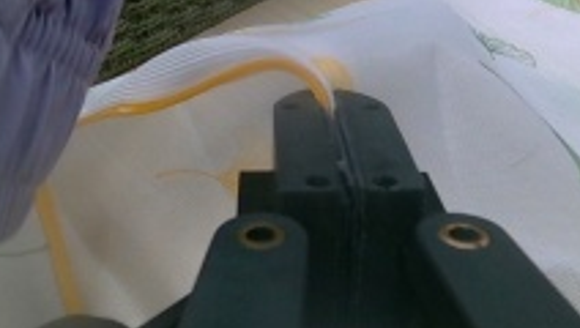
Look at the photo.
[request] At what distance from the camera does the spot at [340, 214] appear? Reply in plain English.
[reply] Around 8.1cm.
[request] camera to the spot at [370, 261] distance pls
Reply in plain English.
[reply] I'd estimate 8.1cm.
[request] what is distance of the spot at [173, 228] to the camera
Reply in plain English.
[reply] I'd estimate 21.4cm.
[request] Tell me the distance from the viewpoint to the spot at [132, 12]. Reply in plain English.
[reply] Roughly 31.2cm.
